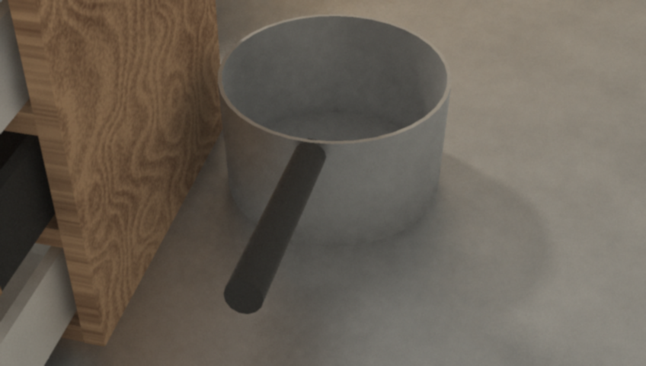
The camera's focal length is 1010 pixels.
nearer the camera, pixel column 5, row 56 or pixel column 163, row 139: Pixel column 5, row 56
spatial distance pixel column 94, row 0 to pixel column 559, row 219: 382 mm
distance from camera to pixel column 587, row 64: 921 mm
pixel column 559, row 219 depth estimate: 757 mm
